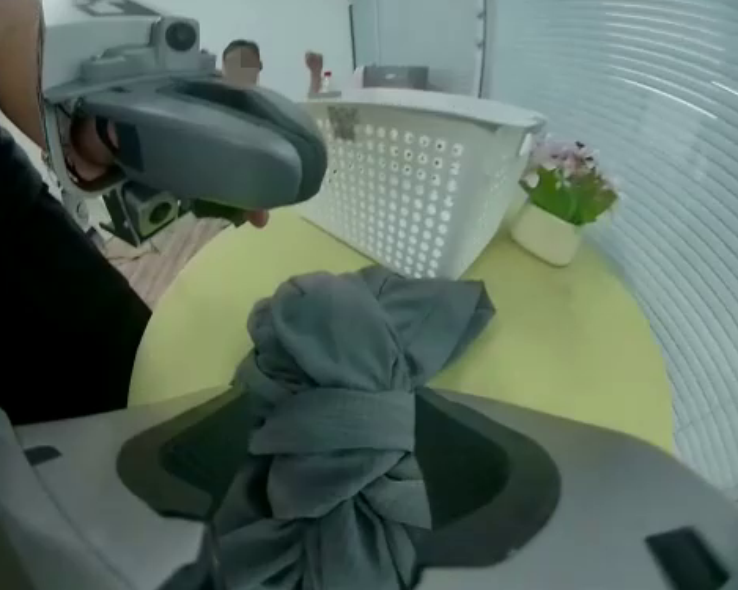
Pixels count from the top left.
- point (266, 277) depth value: 11.3 in.
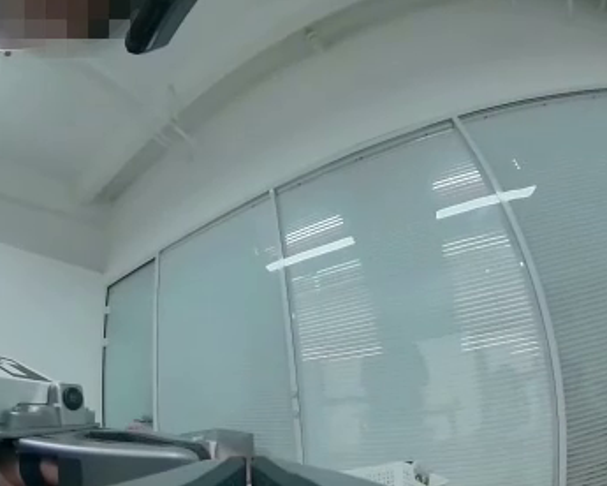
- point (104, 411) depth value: 67.6 in.
